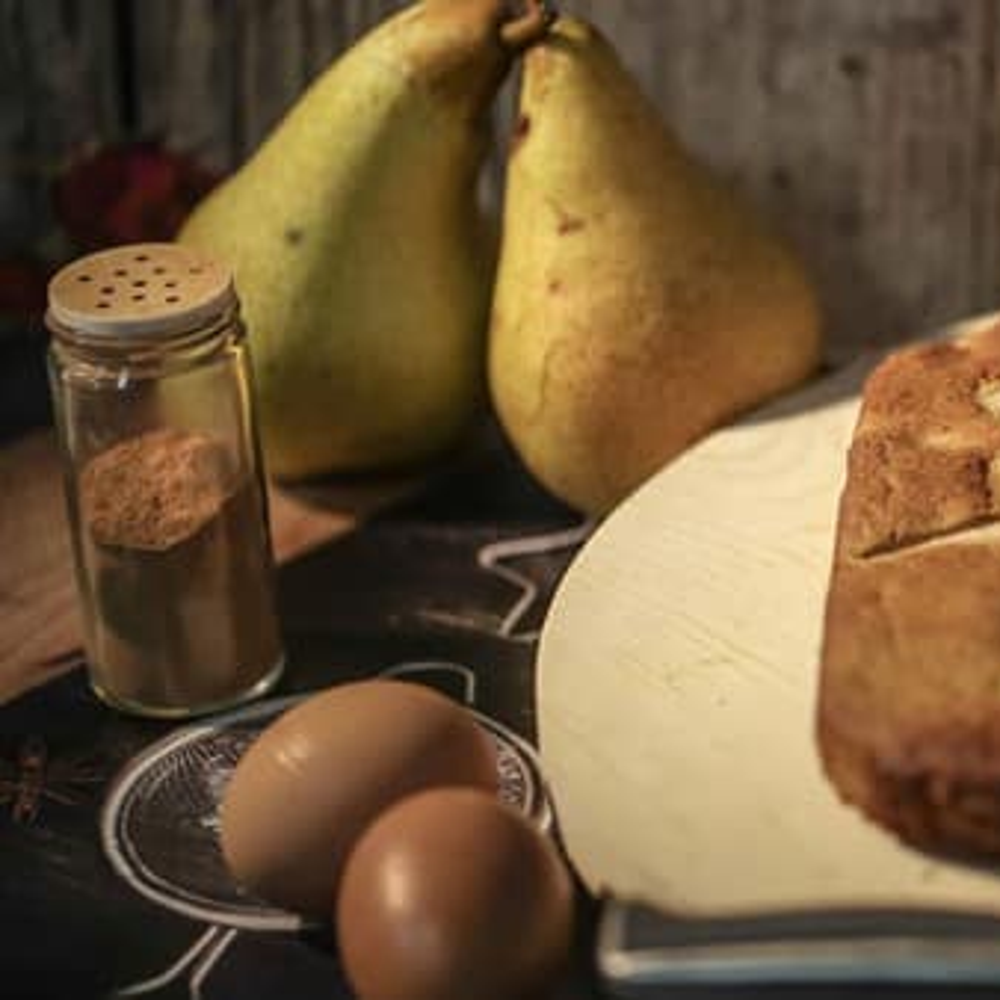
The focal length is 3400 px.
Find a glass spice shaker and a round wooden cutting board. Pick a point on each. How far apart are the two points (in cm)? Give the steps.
Glass spice shaker: at (164, 480), depth ≈ 75.5 cm
Round wooden cutting board: at (750, 658), depth ≈ 73.4 cm
Gap across the image ≈ 13.7 cm
Depth gap = 75.5 − 73.4 = 2.1 cm
Total distance = √(gap across the image² + depth gap²) = √(13.7² + 2.1²) = 13.9 cm
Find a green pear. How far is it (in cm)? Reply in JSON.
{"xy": [625, 285], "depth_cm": 82.8}
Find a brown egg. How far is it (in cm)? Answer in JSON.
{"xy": [341, 782], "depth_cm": 67.4}
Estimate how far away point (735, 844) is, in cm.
67.1
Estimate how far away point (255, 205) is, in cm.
84.9
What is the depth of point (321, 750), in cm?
67.7
